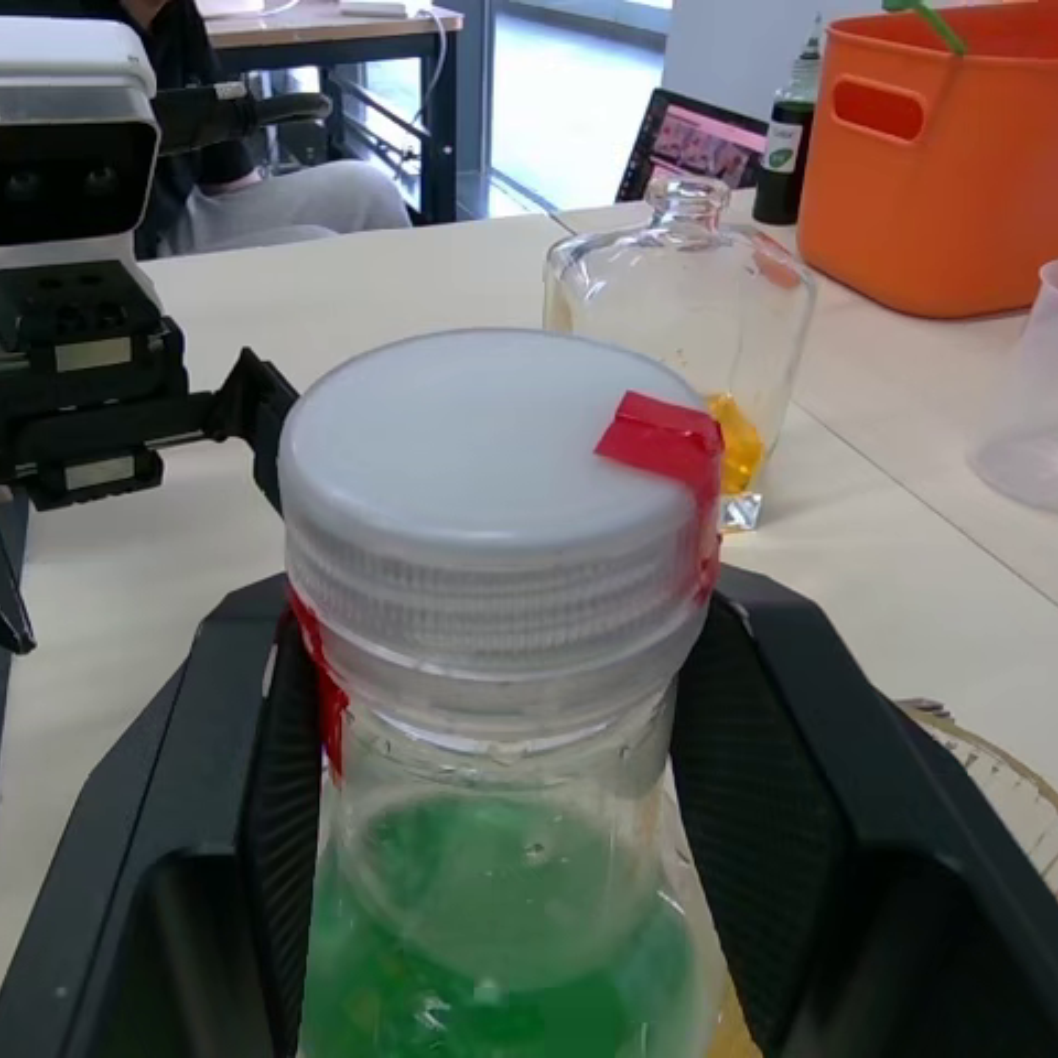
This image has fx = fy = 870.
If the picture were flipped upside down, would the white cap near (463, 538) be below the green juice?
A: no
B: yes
B: yes
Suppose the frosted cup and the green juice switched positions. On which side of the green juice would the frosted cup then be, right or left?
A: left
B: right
A: left
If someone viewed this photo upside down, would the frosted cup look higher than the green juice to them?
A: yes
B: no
B: no
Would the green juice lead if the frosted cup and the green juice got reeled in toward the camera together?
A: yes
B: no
A: yes
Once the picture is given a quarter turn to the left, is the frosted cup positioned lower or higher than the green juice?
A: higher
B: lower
A: higher
